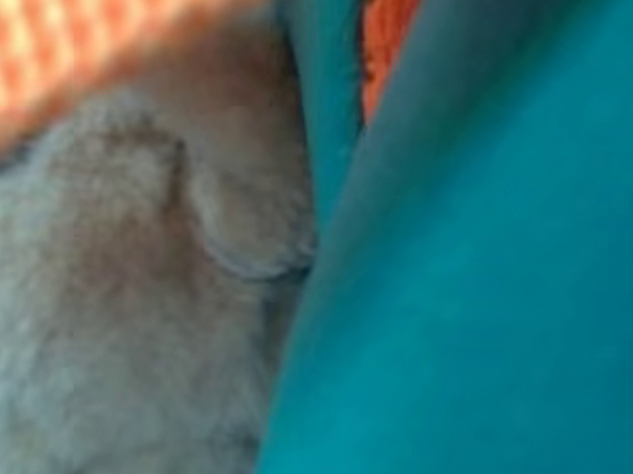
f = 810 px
I'd like the distance from the camera to the spot at (101, 364). (in cm) Reply in plain English.
Answer:
Estimated at 6.4 centimetres.
Check whether the spot at (86, 35) lies at a greater depth than the spot at (115, 260). Return a boolean.
Answer:
False
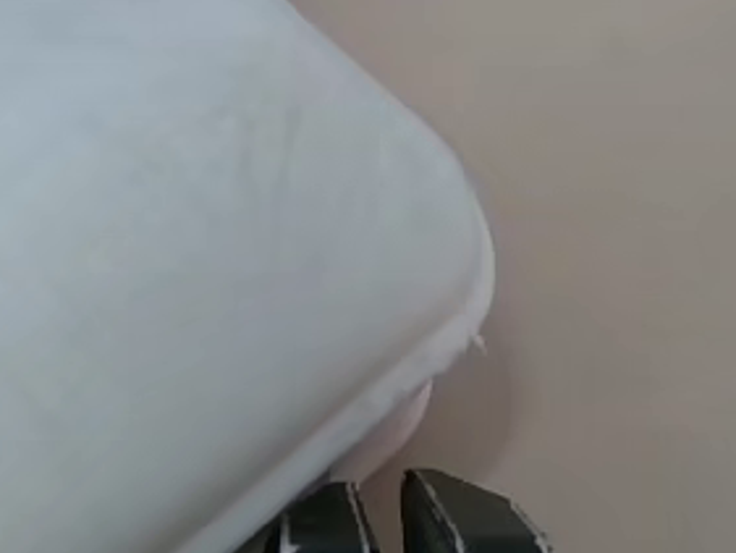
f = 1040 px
I'd like the distance from the camera to the spot at (90, 517). (in cm) Reply in plain English.
Answer:
Estimated at 7.2 centimetres.
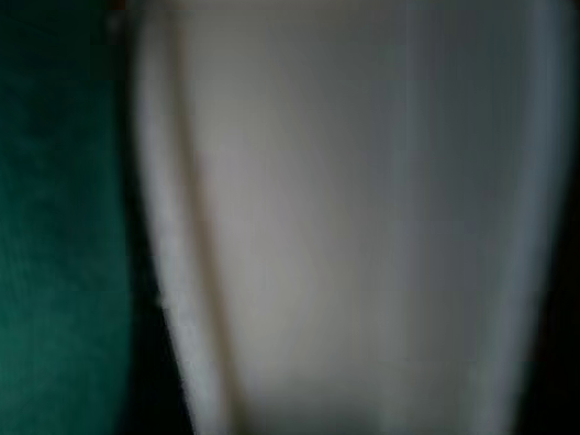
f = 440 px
I'd like the distance from the camera to the spot at (297, 58). (in cm) Reply in plain English.
Answer:
Estimated at 6.5 centimetres.
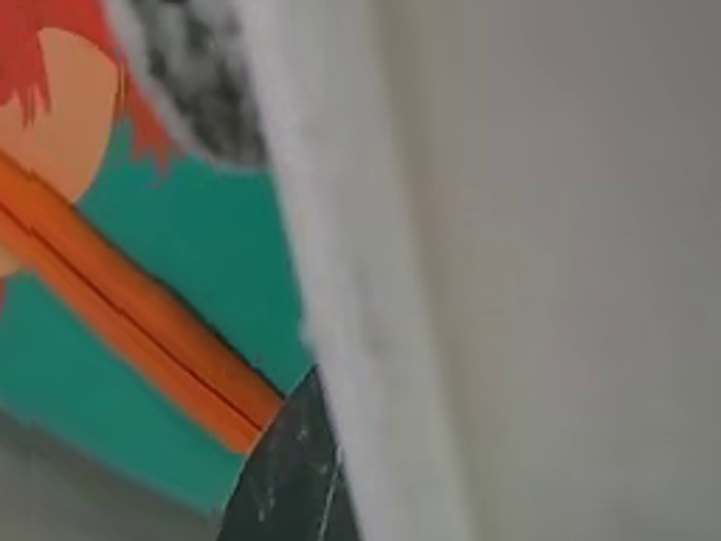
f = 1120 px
I'd like the distance from the camera to the spot at (429, 209). (in cm) Reply in plain English.
Answer:
Estimated at 5.7 centimetres.
